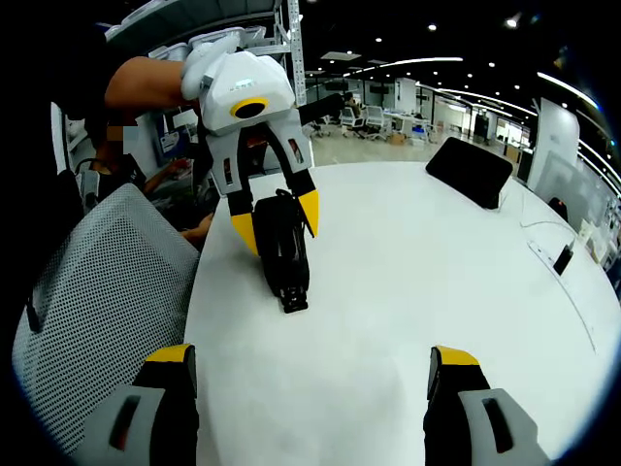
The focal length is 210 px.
From the lens, point 337,289 is about 21 cm away.
Between point 223,157 and point 325,394, the one closer to the camera is point 325,394.
Looking through the camera, point 189,190 is about 90 cm away.
